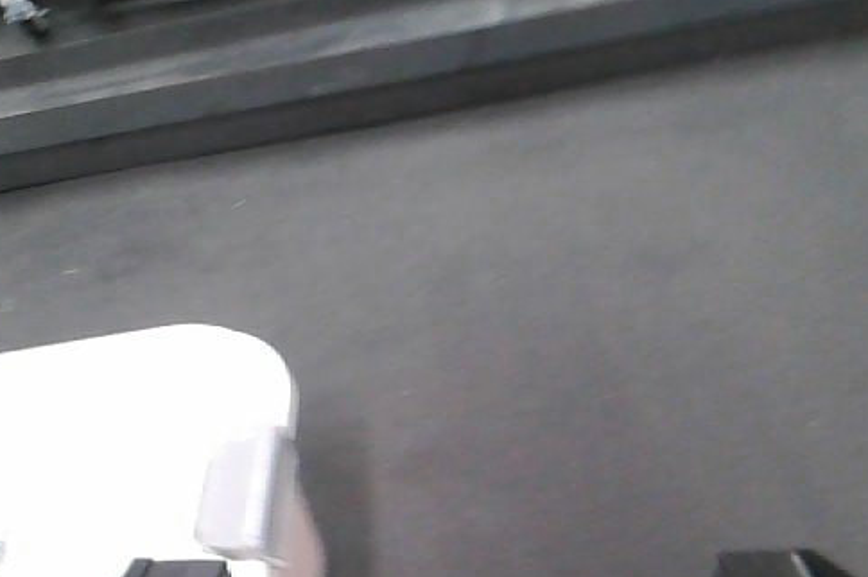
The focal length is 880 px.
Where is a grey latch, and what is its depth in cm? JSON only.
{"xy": [251, 473], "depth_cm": 34.5}
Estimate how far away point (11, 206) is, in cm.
94.3
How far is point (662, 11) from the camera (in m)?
0.821
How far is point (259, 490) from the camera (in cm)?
33.8
